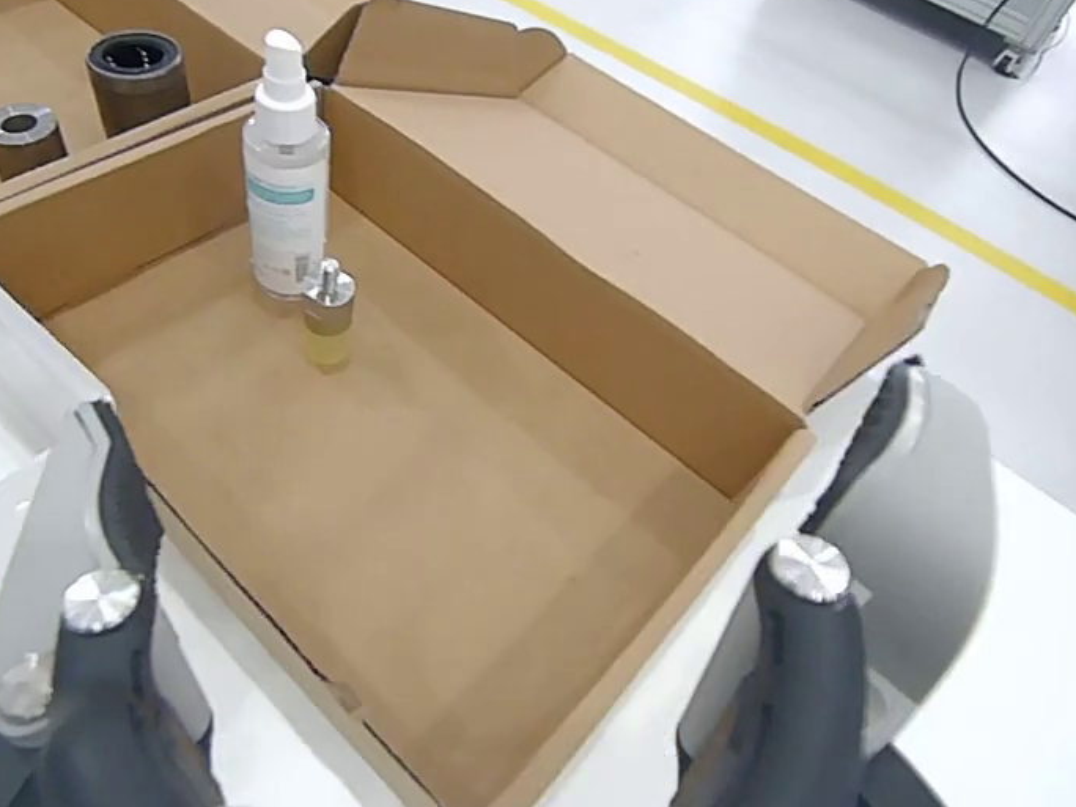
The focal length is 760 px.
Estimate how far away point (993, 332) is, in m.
1.52
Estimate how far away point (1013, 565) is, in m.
0.39
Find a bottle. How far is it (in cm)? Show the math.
Pixel: (287, 178)
Edges: (243, 165), (329, 165)
Apparent size = 329 - 243 = 86 px
Actual size ≈ 4.0 cm
Depth = focal length · actual size / apparent size = 760 · 4.0 / 86 = 35.3 cm
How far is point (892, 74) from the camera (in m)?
2.26
